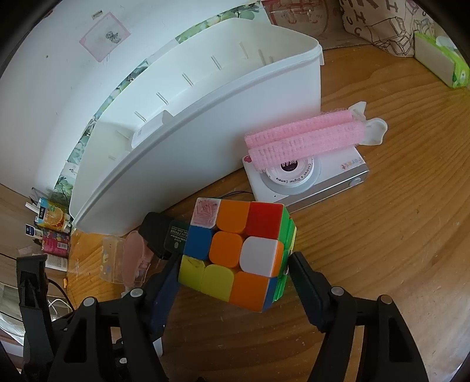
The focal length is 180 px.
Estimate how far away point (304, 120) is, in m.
0.10
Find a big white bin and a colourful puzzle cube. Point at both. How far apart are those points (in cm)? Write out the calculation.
Big white bin: at (205, 117), depth ≈ 10.2 cm
Colourful puzzle cube: at (237, 252), depth ≈ 9.0 cm
Offset across the image ≈ 8.1 cm
Depth offset = 10.2 - 9.0 = 1.2 cm
Straight-line distance = sqrt(offset across the image^2 + depth offset^2) = sqrt(8.1^2 + 1.2^2) = 8.2 cm
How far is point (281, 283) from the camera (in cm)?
10.2
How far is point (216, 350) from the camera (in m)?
0.12
